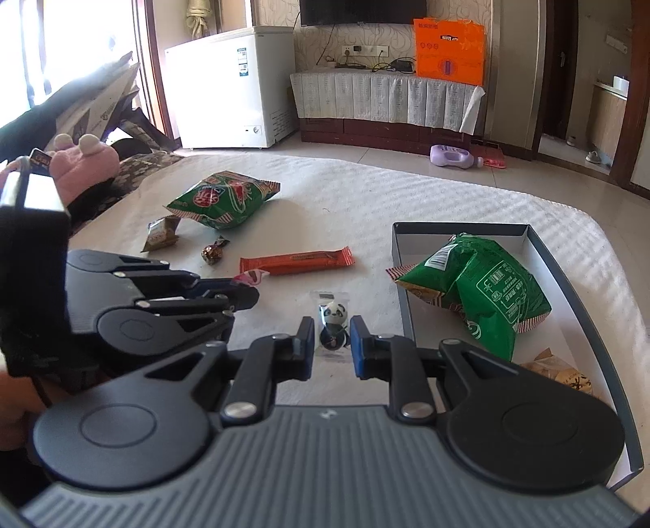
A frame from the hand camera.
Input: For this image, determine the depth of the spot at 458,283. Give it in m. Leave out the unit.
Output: 0.21
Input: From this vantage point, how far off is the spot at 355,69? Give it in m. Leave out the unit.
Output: 1.86
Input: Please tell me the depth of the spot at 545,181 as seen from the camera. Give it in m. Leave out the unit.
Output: 1.56
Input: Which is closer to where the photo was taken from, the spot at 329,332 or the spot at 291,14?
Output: spot at 329,332
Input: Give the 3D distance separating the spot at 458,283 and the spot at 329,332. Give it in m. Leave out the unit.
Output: 0.12
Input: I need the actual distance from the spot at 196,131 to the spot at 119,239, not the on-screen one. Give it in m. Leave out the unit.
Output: 2.02
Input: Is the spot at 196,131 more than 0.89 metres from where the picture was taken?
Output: Yes.
